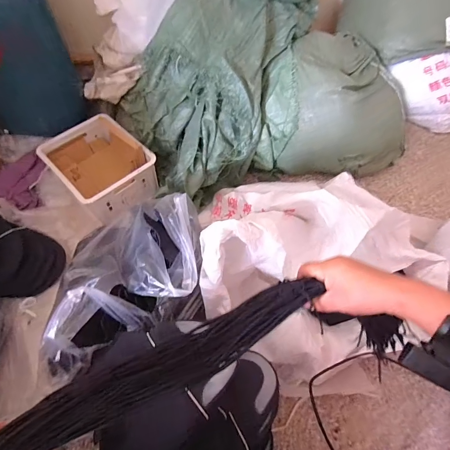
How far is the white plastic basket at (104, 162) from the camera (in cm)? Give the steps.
Endpoints: (73, 127), (139, 202)
True size: about 31.3 cm
Apparent size = sqrt((139 - 73)^2 + (202 - 127)^2) = 100 px
Focal length: about 310 px
Depth = focal length * true size / apparent size = 310 * 31.3 / 100 = 97.0 cm
